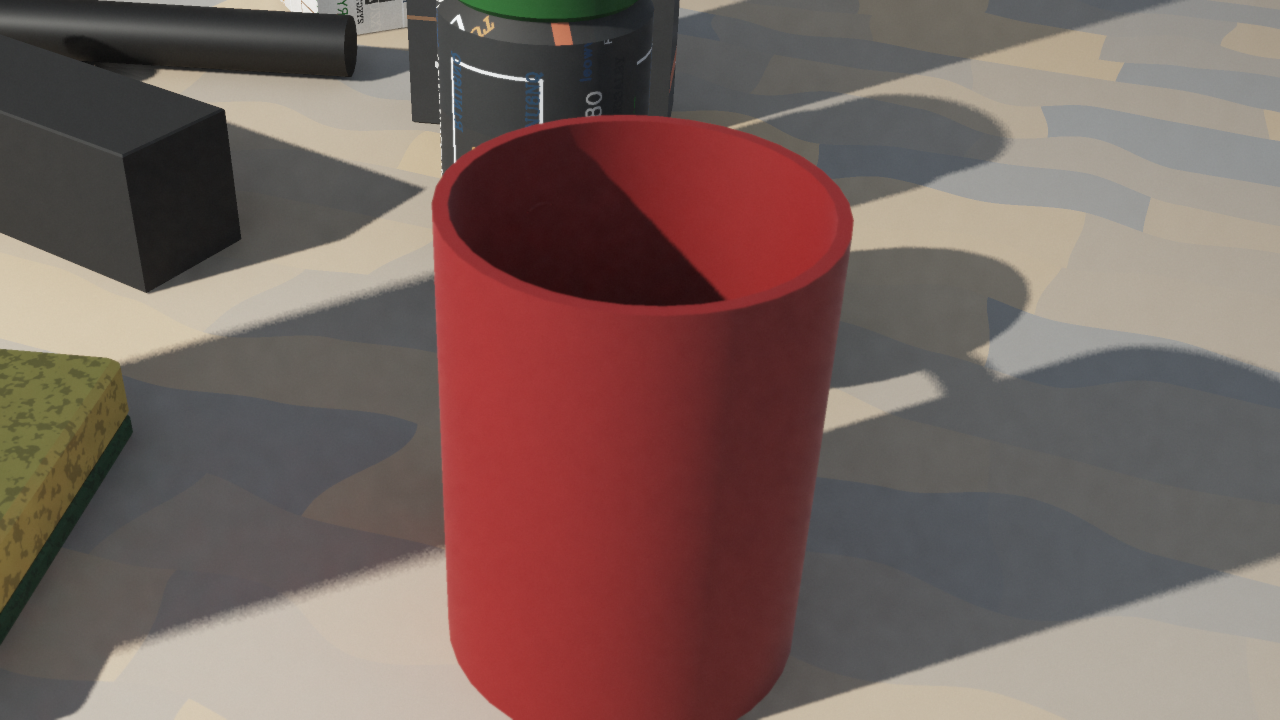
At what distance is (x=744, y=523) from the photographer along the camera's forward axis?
0.275 metres

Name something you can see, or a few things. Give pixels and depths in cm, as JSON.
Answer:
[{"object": "mug", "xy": [631, 416], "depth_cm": 25.2}]

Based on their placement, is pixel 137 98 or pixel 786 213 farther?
pixel 137 98

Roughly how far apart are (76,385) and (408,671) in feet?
0.388

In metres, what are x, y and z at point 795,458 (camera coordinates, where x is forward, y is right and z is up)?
(0.277, 0.030, -0.019)

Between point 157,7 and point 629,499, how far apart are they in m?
0.400

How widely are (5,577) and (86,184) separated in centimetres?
15.5

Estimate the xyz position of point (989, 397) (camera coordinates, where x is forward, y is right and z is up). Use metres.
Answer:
(0.416, 0.102, -0.011)

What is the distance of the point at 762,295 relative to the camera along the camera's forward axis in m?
0.247

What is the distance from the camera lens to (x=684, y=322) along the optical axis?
242 mm

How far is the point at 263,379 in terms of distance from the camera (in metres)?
0.407

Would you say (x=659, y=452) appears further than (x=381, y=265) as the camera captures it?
No

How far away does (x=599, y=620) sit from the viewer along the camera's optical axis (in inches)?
11.06

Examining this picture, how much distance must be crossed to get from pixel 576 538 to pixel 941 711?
0.101 metres

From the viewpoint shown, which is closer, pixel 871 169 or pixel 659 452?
pixel 659 452

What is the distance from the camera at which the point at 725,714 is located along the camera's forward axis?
306 millimetres

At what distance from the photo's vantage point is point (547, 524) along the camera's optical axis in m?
0.271

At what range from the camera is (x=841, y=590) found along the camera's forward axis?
34.5 centimetres
